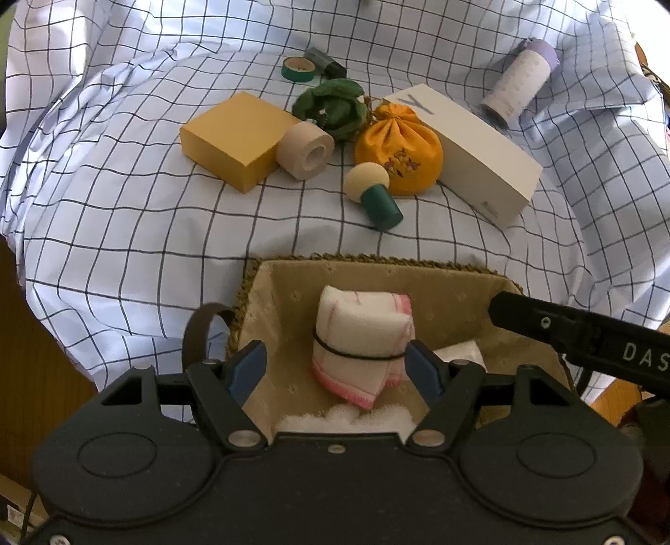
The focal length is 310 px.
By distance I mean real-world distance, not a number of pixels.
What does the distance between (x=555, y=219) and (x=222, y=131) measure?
382 millimetres

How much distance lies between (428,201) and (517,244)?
0.356 ft

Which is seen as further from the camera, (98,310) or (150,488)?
(98,310)

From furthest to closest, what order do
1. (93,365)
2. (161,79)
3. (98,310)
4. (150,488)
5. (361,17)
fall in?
(361,17) → (161,79) → (93,365) → (98,310) → (150,488)

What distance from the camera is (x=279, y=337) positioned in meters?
0.227

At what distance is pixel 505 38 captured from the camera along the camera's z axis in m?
0.347

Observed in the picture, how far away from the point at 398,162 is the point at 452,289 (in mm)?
115

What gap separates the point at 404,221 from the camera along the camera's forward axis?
0.262 meters

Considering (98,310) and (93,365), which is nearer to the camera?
(98,310)

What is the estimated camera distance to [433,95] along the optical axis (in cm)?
30.6

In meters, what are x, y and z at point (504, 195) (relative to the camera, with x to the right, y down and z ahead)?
(0.157, -0.074, 0.261)

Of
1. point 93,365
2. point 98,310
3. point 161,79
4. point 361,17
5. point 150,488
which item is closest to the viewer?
point 150,488

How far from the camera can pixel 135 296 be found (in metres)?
0.198

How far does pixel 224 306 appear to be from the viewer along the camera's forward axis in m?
0.160

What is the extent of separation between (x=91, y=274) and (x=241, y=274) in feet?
0.431

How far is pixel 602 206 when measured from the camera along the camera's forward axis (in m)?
0.290

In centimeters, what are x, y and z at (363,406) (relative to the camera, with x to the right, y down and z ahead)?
(1.7, 9.2, 20.3)

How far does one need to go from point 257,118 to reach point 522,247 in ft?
0.942

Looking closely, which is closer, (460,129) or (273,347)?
(273,347)

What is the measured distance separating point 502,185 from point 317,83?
0.273 meters

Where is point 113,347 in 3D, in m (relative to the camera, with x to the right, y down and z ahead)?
(-0.233, 0.076, 0.256)

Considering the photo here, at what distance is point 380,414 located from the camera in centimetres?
21.4

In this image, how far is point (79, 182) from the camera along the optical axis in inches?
8.33
